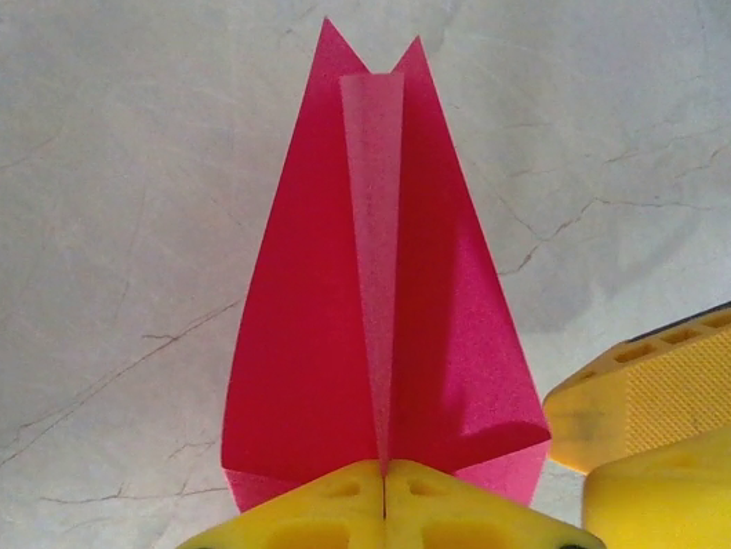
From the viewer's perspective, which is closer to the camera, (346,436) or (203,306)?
(346,436)

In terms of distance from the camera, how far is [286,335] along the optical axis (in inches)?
3.96

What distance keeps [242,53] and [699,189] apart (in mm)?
225

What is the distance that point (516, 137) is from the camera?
0.20 metres

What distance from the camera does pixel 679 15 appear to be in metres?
0.25

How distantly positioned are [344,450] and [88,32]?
11.6 cm

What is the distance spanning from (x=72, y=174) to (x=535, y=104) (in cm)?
15.9

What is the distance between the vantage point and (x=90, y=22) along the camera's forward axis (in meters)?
0.13

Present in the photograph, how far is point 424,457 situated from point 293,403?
2.6 centimetres

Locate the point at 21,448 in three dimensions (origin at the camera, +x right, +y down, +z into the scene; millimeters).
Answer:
(-78, 39, 122)

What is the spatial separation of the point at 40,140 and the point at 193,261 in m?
0.04

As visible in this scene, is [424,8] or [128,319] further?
[424,8]

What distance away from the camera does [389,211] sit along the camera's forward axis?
0.338ft

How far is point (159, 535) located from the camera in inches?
5.32

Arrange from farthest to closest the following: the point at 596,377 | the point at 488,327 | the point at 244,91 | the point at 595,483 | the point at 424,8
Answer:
the point at 424,8 → the point at 244,91 → the point at 596,377 → the point at 488,327 → the point at 595,483

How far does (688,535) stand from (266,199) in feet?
0.40

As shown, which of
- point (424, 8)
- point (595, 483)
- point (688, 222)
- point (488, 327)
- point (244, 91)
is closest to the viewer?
point (595, 483)

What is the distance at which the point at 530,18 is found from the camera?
0.674 ft

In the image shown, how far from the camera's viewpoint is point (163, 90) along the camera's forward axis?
140 millimetres

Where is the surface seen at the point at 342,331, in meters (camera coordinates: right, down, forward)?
(-0.004, 0.011, 0.099)

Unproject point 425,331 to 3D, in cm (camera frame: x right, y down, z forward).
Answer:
(1.1, 1.1, 10.2)

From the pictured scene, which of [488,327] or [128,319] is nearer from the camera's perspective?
[488,327]

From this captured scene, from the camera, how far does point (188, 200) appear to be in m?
0.14
